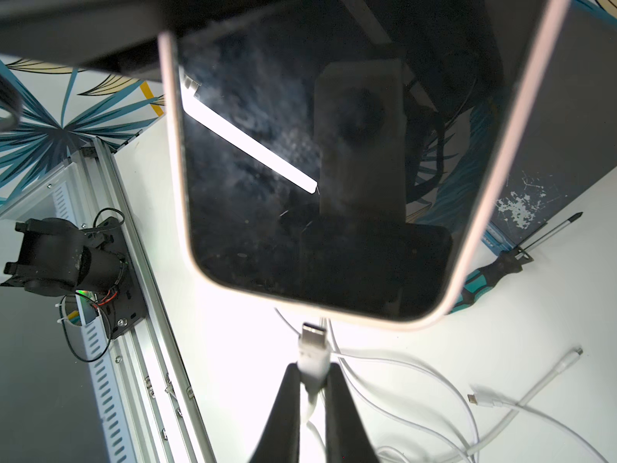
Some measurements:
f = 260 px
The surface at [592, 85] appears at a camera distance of thirty-one centimetres.
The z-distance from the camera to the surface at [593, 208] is thirty-two centimetres.
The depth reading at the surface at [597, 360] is twenty-eight centimetres.
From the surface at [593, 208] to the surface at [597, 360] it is seventeen centimetres.
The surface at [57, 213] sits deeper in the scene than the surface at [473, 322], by twenty-two centimetres.
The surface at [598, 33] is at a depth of thirty-three centimetres.
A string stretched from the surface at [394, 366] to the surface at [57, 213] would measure sixty-eight centimetres.
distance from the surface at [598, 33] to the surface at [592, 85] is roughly eight centimetres
